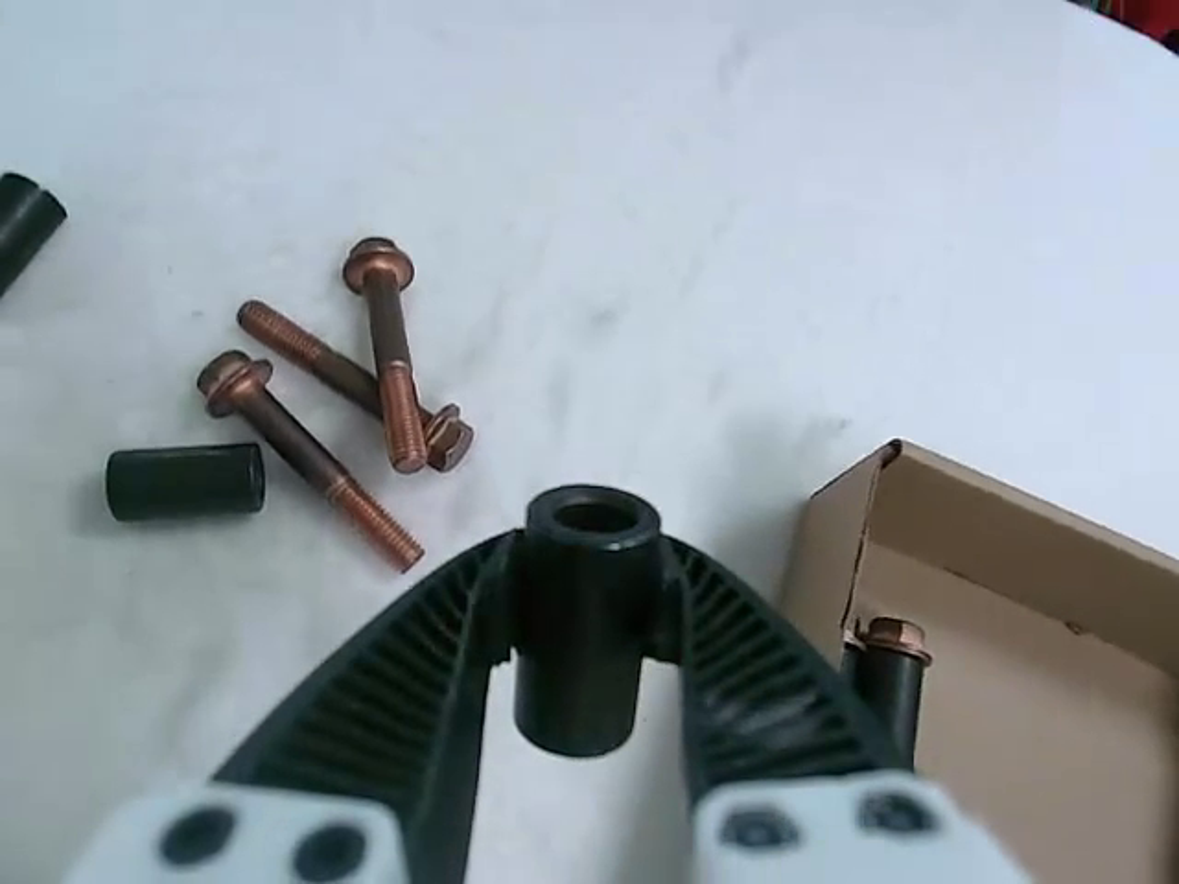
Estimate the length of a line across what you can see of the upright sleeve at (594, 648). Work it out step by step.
True span: about 4.2 cm
Opposite edges: (591, 756), (601, 487)
Span in pixels = sqrt((601 - 591)^2 + (756 - 487)^2) = 269 px
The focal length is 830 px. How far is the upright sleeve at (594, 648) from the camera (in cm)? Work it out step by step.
Distance from the camera = focal length * true span / span in pixels = 830 * 4.2 / 269 = 13.0 cm
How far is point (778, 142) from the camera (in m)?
0.33
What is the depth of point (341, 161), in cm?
27.0
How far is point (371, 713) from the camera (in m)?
0.09
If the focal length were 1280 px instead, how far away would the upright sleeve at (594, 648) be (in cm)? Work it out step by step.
Distance from the camera = focal length * true span / span in pixels = 1280 * 4.2 / 269 = 20.0 cm
